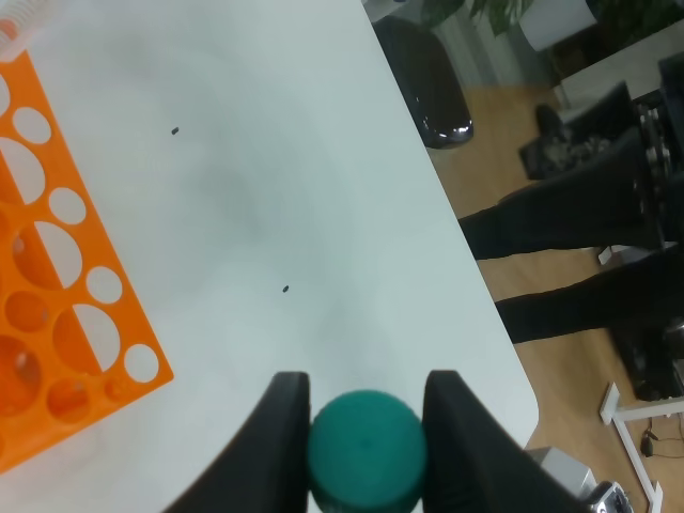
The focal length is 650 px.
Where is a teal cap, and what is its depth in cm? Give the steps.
Position in the image: (367, 459)
Opposite edges: (308, 452), (425, 452)
Apparent size = 425 - 308 = 117 px
Physical size ≈ 2.0 cm
Depth = focal length × physical size / apparent size = 650 × 2.0 / 117 = 11.1 cm
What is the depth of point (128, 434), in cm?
31.3
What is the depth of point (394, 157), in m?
0.62
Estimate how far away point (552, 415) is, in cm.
253.1
